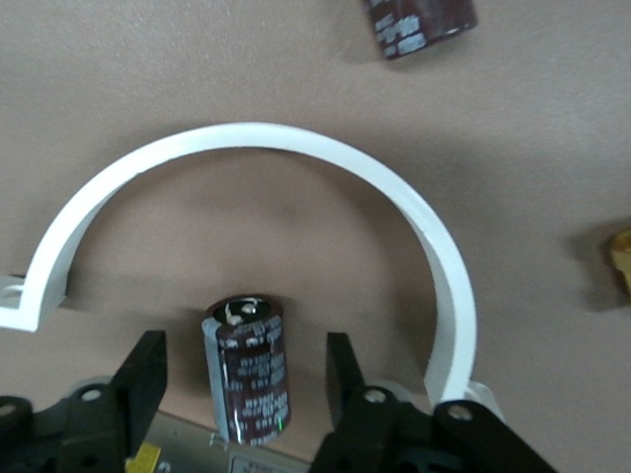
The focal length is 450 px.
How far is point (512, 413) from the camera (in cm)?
18.8
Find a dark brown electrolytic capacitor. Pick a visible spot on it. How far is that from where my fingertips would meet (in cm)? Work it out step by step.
Where the fingertips would meet: at (244, 369), depth ≈ 16.4 cm
Dark brown electrolytic capacitor: at (250, 368), depth ≈ 15.3 cm
Forward = object depth - fingertip depth = 15.3 - 16.4 = -1.1 cm
Right of the fingertips ≈ 0.3 cm
Down from the fingertips ≈ -0.5 cm
Total distance = √(forward² + right² + down²) = √((-1.1)² + 0.3² + (-0.5)²) = 1.2 cm
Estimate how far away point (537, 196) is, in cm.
16.8
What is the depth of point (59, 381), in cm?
18.6
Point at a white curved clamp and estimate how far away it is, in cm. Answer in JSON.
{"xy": [246, 145], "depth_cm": 14.3}
